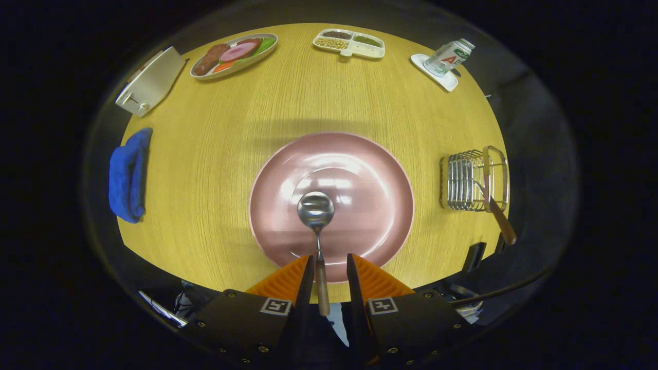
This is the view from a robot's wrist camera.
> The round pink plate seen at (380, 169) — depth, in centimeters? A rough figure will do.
I'd estimate 22 cm.
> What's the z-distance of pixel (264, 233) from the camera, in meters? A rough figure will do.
The camera is 0.19 m from pixel (264, 233).
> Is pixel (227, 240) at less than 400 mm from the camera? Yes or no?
yes
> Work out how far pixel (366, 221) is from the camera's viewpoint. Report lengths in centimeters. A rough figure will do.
Its depth is about 22 cm.
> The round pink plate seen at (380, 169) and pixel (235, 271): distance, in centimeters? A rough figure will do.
They're about 27 cm apart.
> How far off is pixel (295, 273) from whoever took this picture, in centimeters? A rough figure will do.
The depth is 11 cm.
